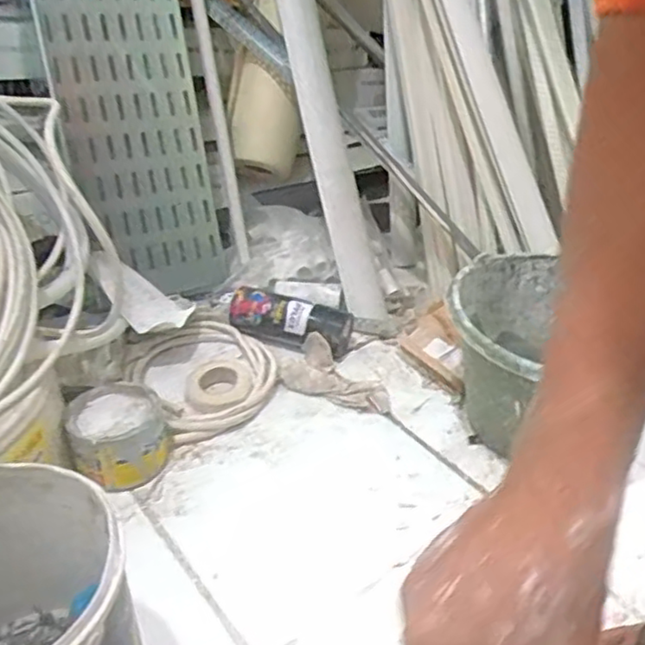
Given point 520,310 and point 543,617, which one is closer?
point 543,617

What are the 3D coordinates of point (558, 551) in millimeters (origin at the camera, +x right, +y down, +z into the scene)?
(93, 90, 262)

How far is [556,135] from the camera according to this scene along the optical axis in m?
0.957

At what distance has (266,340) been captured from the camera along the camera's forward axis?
3.005 ft

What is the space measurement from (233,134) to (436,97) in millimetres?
341

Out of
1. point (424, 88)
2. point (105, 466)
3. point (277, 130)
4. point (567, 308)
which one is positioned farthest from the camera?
point (277, 130)

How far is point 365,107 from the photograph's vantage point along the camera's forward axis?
1408 mm

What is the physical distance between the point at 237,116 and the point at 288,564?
0.741m

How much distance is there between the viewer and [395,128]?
41.79 inches

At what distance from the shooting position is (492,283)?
32.00 inches

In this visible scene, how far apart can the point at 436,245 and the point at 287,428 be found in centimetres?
38.0

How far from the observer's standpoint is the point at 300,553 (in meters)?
0.655

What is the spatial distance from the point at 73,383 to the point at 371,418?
1.171 feet

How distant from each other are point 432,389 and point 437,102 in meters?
0.426

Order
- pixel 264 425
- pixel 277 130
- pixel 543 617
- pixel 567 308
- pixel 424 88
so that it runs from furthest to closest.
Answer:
1. pixel 277 130
2. pixel 424 88
3. pixel 264 425
4. pixel 567 308
5. pixel 543 617

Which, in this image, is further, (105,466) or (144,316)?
(144,316)

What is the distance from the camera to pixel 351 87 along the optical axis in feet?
4.457

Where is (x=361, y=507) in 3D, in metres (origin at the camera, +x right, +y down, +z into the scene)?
(0.041, 0.195, 0.702)

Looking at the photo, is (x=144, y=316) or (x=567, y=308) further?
(x=144, y=316)

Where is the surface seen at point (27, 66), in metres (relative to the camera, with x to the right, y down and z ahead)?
(-0.388, -0.337, 0.879)

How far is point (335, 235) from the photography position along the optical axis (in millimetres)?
1030

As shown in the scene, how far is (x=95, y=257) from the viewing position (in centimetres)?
84.7

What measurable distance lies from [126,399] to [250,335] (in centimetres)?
23.3
